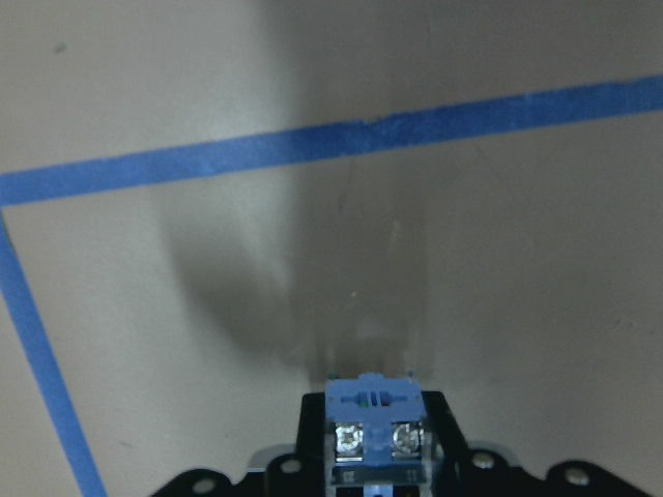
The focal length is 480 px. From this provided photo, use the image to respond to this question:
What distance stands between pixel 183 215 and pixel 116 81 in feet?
0.141

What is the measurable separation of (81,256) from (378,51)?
0.369 ft

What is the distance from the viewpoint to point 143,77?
0.452 feet

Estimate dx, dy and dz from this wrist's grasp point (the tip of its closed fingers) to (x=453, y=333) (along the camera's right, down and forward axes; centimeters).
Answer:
(2.8, -2.9, 0.4)

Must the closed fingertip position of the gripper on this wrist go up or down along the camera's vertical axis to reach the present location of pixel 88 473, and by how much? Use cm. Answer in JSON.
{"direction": "down", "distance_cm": 2.8}

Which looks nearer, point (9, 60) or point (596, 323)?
point (9, 60)

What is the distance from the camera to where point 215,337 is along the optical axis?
164 millimetres

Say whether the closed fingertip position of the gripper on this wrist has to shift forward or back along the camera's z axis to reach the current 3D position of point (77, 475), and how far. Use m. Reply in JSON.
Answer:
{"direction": "forward", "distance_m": 0.023}

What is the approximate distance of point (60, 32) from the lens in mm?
134

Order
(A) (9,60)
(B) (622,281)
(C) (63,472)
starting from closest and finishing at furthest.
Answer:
(A) (9,60), (B) (622,281), (C) (63,472)

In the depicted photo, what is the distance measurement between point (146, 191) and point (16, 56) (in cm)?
5.1

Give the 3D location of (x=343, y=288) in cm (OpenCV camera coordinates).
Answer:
(0.3, 1.3, 15.9)

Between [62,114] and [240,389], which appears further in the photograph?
[240,389]

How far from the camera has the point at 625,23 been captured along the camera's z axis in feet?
0.437

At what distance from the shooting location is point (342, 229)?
0.500 ft

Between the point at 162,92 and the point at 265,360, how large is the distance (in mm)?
93

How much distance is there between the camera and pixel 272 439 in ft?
0.583

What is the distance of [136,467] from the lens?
182 millimetres

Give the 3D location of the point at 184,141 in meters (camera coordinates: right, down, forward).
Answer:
(-0.045, -0.033, 0.144)

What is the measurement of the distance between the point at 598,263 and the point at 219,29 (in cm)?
13.7

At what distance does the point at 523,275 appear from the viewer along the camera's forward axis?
15.7 centimetres

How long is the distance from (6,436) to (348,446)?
134mm

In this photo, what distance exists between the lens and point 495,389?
0.171m

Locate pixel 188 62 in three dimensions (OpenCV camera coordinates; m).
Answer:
(-0.042, -0.053, 0.137)

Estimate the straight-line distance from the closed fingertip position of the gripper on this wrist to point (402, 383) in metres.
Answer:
0.023

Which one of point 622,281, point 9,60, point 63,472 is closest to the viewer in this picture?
point 9,60
